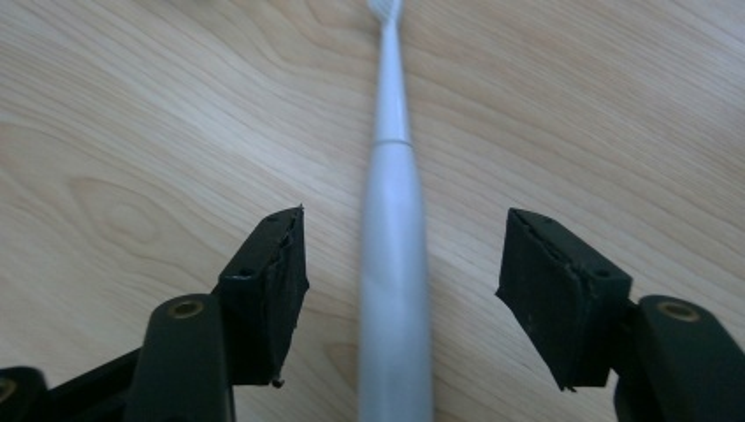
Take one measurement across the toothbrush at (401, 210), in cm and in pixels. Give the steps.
True size ≈ 2.2 cm
Edge pixels: (364, 210), (422, 210)
Size in pixels = 422 − 364 = 58 px
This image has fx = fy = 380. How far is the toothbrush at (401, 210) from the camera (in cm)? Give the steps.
Depth = focal length × true size / size in pixels = 380 × 2.2 / 58 = 14.4 cm
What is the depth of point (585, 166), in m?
0.161
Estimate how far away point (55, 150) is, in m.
0.161
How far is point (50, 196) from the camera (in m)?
0.156
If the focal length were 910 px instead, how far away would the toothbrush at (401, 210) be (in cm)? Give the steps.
Depth = focal length × true size / size in pixels = 910 × 2.2 / 58 = 34.5 cm
